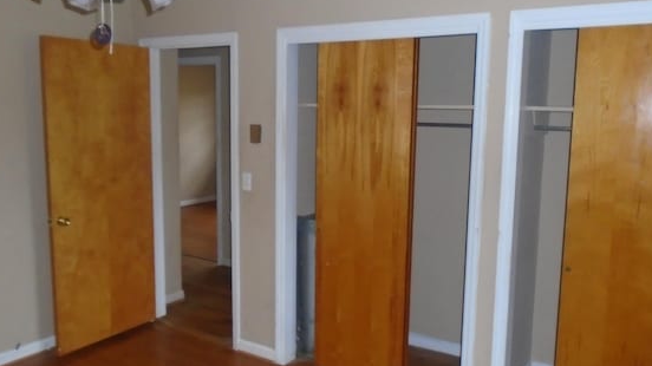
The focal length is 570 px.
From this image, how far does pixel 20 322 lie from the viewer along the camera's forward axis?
3.85 meters

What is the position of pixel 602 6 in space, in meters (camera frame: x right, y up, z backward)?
(1.25, 0.79, -2.59)

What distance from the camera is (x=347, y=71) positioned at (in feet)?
11.1

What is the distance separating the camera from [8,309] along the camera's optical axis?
12.4ft

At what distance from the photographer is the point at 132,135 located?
4.18m

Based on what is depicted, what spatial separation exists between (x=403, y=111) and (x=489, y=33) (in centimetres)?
62

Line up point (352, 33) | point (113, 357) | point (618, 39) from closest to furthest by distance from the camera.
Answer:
point (618, 39) → point (352, 33) → point (113, 357)

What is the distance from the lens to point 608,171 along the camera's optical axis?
2.80m

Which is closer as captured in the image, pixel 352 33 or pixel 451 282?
pixel 352 33

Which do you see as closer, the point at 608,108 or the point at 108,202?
the point at 608,108

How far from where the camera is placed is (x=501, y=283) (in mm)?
2982

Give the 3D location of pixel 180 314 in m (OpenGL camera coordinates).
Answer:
(-1.20, -1.08, -4.70)

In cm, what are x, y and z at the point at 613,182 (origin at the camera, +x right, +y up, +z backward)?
(140, 0, -279)

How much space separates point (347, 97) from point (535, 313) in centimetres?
188

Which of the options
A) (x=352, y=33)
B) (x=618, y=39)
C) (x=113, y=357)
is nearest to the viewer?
(x=618, y=39)

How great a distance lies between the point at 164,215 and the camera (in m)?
4.81

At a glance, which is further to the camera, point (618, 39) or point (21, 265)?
point (21, 265)

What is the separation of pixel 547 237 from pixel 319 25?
196cm

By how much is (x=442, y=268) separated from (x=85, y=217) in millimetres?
2489

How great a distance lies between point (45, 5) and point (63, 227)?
1477 millimetres

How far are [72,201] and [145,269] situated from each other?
84cm

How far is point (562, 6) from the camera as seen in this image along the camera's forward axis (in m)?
2.67

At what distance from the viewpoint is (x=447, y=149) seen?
12.9ft
